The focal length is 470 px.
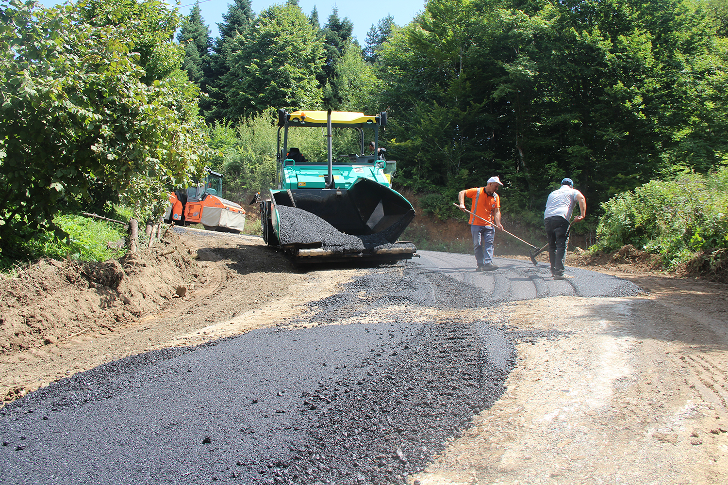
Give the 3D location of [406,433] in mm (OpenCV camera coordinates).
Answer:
(230, 1039, 2529)

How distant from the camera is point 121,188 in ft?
20.3

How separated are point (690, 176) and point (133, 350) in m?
10.6

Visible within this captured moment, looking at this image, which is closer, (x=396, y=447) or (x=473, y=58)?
(x=396, y=447)

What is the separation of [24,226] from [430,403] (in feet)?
17.6

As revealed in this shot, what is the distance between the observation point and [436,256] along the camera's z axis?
10.4 m

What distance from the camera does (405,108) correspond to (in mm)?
20531

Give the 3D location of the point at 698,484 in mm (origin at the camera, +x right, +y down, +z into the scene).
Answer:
(1451, 1053, 2025)

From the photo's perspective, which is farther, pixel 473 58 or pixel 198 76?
pixel 198 76

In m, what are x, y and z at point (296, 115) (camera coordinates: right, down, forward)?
(-1.35, -2.57, 9.40)

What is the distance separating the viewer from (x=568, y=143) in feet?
53.4

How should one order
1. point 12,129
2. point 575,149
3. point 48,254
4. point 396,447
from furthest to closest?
1. point 575,149
2. point 48,254
3. point 12,129
4. point 396,447

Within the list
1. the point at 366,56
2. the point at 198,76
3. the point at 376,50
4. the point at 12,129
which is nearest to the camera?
the point at 12,129

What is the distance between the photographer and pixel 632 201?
32.5 ft

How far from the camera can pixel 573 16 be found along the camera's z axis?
15.2m

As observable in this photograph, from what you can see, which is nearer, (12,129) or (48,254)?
(12,129)

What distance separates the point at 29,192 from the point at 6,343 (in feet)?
5.76

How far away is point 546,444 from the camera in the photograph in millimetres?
2359

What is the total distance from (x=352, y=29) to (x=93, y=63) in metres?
53.1

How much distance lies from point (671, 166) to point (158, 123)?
14368 mm

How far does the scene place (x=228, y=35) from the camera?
51.8 metres

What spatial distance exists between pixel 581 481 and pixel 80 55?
250 inches

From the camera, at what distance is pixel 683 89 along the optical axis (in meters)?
13.6
